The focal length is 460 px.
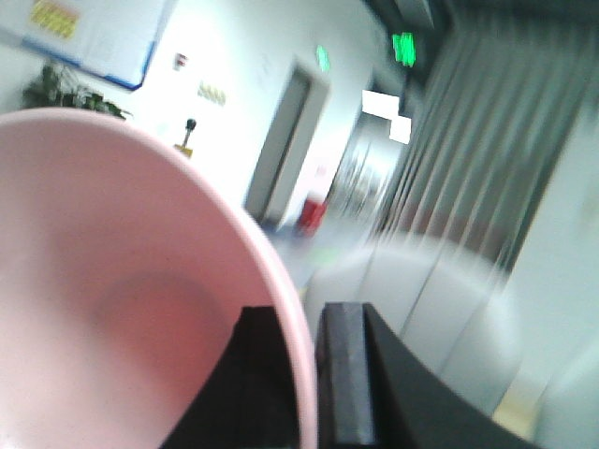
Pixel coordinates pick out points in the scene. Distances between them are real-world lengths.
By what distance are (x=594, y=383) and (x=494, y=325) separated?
192 mm

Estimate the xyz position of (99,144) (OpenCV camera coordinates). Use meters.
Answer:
(-0.047, -0.017, 0.111)

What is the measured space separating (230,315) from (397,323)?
1.022 m

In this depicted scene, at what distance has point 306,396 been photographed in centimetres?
8.5

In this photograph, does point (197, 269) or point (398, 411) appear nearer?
point (398, 411)

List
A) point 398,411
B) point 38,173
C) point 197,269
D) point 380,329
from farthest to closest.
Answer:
point 197,269 → point 38,173 → point 380,329 → point 398,411

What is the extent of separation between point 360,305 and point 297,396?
0.100 ft

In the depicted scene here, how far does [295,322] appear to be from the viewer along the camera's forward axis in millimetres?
89

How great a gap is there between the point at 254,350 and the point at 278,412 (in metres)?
0.017

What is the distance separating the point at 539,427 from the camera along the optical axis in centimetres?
83.2

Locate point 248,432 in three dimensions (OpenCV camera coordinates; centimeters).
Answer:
(-0.7, 3.4, 7.2)

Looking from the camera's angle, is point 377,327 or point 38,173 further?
point 38,173

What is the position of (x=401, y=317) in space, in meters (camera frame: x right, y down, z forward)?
(0.249, 0.248, 1.102)

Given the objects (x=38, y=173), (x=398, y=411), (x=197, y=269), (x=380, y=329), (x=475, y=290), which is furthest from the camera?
(x=475, y=290)

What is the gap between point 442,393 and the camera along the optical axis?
0.078m

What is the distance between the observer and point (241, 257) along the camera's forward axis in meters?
0.124

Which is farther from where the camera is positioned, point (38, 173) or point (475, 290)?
point (475, 290)

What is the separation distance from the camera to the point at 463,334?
3.274 feet

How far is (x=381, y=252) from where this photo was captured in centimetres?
113.9

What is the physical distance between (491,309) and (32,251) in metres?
0.998

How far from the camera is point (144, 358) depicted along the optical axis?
5.88 inches

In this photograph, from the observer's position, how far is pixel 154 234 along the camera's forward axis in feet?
0.457
